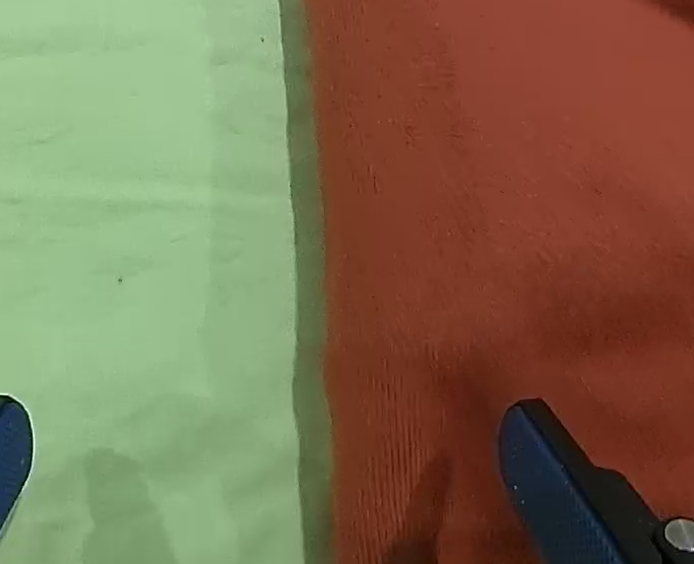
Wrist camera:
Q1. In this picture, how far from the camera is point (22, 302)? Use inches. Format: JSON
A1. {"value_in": 5.6}

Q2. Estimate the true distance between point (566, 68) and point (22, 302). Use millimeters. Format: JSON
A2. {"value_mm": 169}

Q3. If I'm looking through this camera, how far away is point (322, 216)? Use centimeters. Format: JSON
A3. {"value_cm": 17.6}

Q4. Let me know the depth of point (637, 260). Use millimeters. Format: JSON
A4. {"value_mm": 168}

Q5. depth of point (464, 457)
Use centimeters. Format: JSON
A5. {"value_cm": 15.0}

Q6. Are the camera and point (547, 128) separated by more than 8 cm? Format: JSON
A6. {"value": true}

